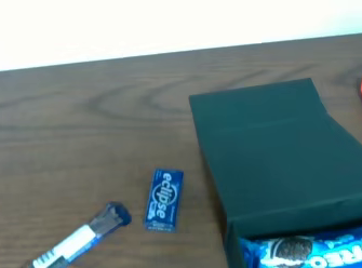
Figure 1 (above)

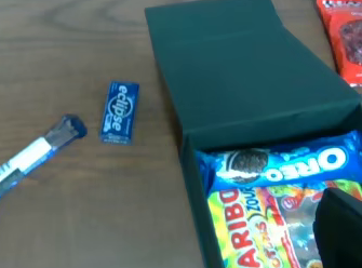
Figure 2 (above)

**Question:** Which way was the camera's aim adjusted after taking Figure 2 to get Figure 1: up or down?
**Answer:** Up.

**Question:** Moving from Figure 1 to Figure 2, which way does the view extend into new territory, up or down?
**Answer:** Down.

